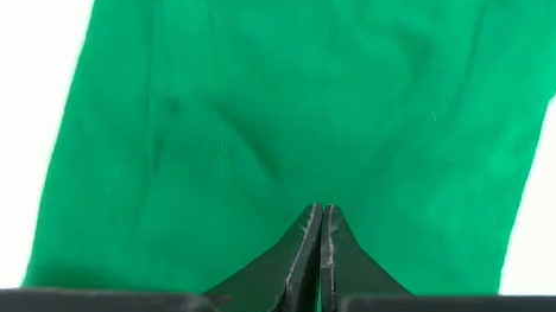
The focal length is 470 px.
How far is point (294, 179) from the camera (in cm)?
22.9
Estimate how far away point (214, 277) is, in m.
0.224
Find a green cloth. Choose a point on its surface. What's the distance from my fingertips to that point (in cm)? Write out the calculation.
Where the fingertips would meet: at (321, 217), depth ≈ 14.9 cm
Green cloth: at (265, 75), depth ≈ 22.9 cm
Forward = object depth − fingertip depth = 22.9 − 14.9 = 8.0 cm
Right of the fingertips ≈ -3.1 cm
Down from the fingertips ≈ -6.1 cm
Total distance = √(forward² + right² + down²) = √(8.0² + (-3.1)² + (-6.1)²) = 10.5 cm
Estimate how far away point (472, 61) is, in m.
0.236
